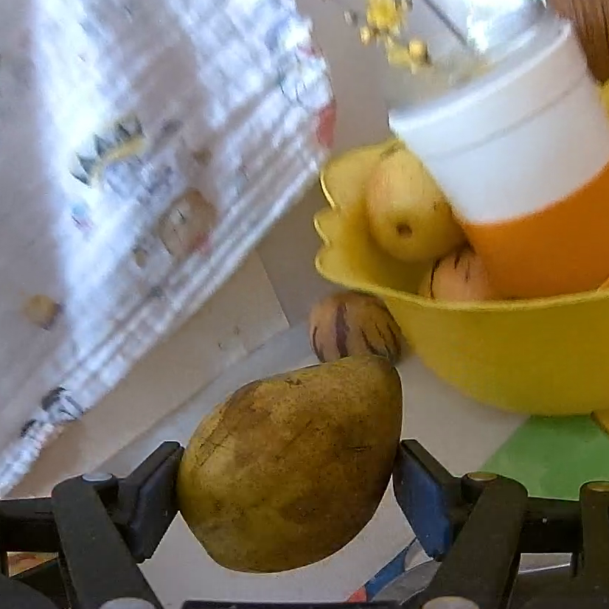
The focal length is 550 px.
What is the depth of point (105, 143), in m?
0.218
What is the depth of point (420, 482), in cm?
11.1
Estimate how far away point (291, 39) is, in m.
0.240
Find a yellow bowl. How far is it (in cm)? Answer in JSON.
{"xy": [541, 349], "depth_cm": 17.4}
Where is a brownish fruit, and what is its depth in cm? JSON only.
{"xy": [290, 464], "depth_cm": 11.5}
